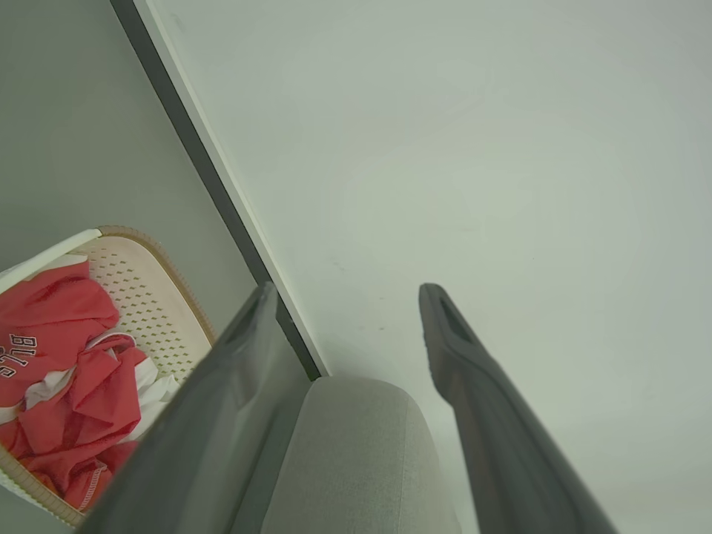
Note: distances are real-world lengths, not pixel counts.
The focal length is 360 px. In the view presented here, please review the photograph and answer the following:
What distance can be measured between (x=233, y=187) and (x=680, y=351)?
99.5 centimetres

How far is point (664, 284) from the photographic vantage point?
684mm

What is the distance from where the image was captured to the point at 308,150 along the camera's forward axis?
2.110 feet

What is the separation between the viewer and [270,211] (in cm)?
71.6

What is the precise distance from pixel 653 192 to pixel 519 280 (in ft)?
0.849

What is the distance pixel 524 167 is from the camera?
0.612m

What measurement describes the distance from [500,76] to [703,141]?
32.9 cm

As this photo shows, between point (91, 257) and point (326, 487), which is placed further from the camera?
point (326, 487)

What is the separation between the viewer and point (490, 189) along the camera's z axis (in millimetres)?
639

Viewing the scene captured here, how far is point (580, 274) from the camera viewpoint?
0.702m

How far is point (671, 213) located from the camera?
24.14 inches

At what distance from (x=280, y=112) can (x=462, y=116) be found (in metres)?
0.299

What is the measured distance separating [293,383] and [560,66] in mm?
833

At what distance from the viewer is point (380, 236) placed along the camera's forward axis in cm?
71.6

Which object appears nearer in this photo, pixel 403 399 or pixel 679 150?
pixel 679 150

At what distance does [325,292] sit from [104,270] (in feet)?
1.502

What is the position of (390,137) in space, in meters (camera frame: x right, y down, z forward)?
(0.057, -0.217, 0.616)

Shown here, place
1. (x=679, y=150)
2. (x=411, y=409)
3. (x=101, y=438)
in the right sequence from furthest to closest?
(x=411, y=409) → (x=679, y=150) → (x=101, y=438)

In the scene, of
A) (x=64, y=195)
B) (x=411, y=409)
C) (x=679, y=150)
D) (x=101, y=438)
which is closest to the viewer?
(x=101, y=438)

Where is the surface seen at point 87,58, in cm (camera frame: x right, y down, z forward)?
(-39.0, -30.4, 50.5)

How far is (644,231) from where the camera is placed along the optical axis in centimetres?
63.7

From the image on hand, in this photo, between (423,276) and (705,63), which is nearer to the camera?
(705,63)

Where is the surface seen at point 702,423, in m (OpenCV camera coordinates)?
(0.867, 0.391, 0.864)
